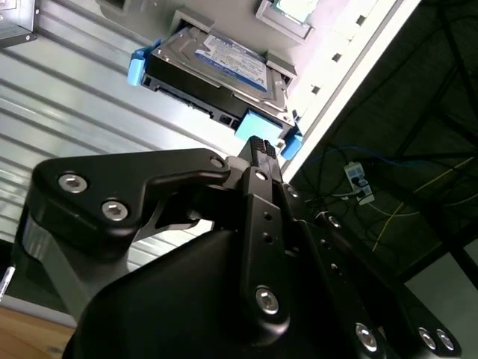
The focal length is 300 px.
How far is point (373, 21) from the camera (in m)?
0.29
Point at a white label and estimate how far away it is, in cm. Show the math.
Pixel: (226, 55)
Opposite edges: (203, 43), (265, 76)
Apparent span = sqrt((265 - 203)^2 + (76 - 43)^2) = 70 px
Actual span: about 5.7 cm
Depth = focal length * actual span / apparent span = 300 * 5.7 / 70 = 24.4 cm
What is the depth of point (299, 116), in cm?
35.4
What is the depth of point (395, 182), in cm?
133.9
